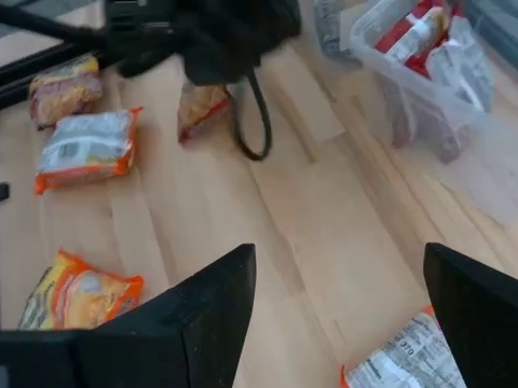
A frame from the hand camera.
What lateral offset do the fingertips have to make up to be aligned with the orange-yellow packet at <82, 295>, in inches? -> 9.9in to the left.
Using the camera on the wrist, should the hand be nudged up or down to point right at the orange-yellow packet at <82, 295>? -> Down.
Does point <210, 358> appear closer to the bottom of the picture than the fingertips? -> Yes.
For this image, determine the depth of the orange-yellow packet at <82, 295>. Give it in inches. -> 14.3in.
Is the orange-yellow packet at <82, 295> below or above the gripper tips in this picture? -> Below.
